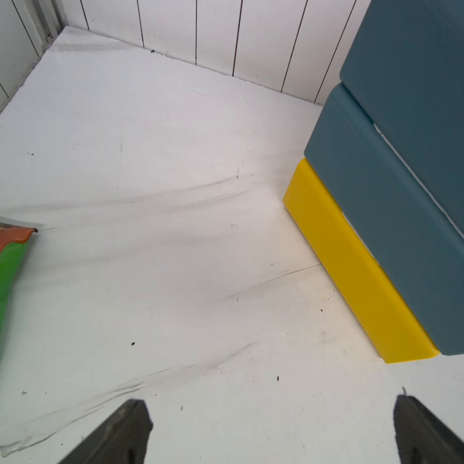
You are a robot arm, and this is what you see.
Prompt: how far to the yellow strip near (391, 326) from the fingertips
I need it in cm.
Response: 19.0

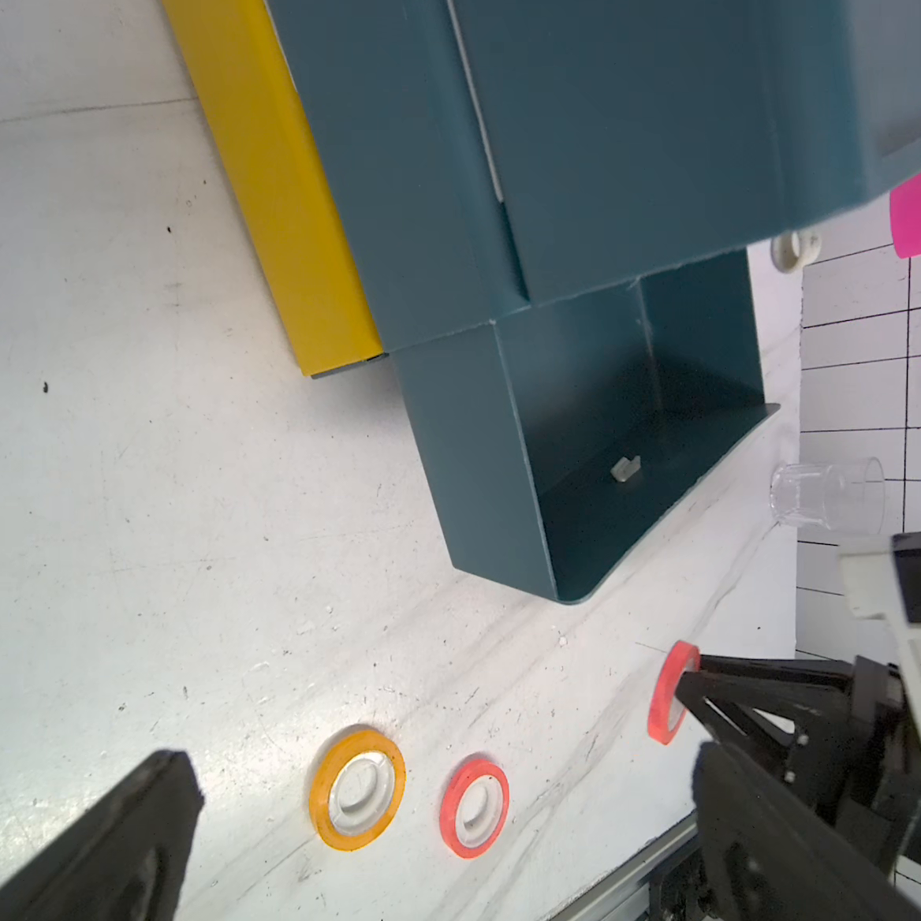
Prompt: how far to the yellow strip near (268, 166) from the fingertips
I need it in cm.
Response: 20.4

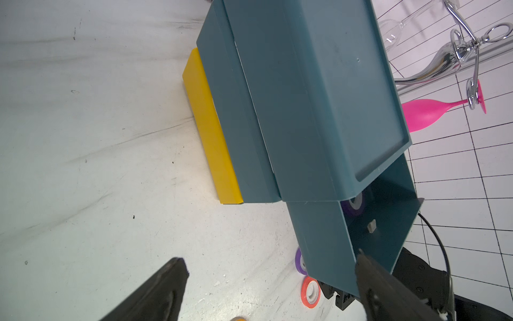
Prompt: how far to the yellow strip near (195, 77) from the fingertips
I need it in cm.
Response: 23.4

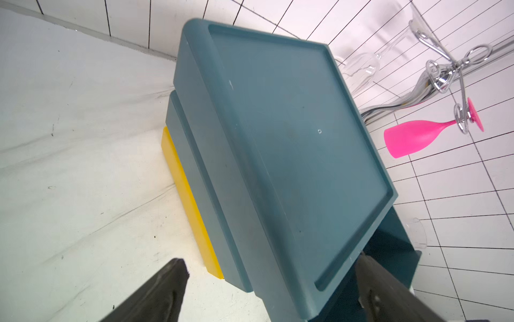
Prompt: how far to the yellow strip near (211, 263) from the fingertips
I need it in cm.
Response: 17.0

